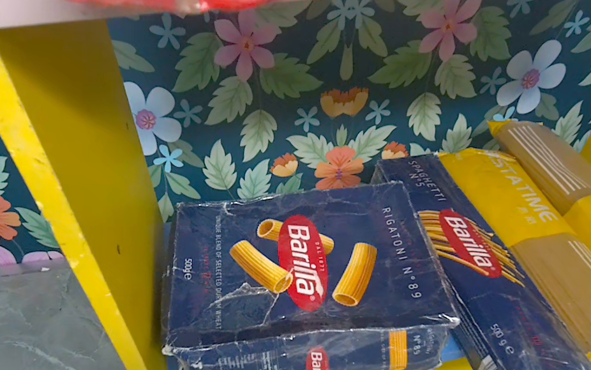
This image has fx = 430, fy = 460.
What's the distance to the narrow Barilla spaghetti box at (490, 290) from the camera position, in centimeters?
32.3 cm.
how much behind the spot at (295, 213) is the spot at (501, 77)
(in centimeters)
24.0 cm.
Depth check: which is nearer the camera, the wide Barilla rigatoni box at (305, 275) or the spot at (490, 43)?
The wide Barilla rigatoni box at (305, 275).
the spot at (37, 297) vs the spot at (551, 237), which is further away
The spot at (37, 297).
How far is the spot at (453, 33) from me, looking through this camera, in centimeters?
55.1 cm.
